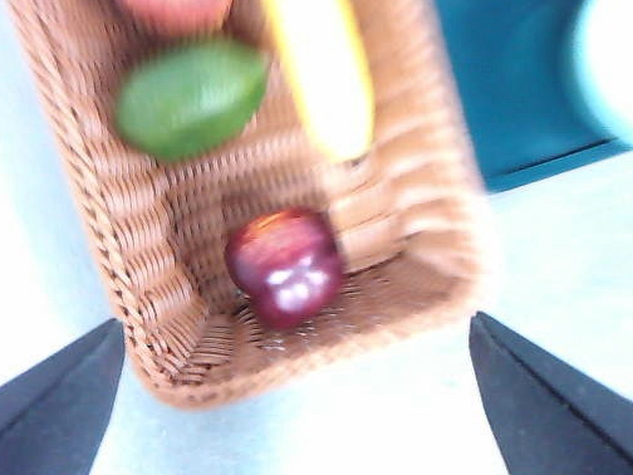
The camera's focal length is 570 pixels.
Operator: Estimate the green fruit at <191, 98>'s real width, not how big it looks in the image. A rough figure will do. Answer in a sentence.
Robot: The green fruit at <191, 98> is approximately 6 centimetres in width.
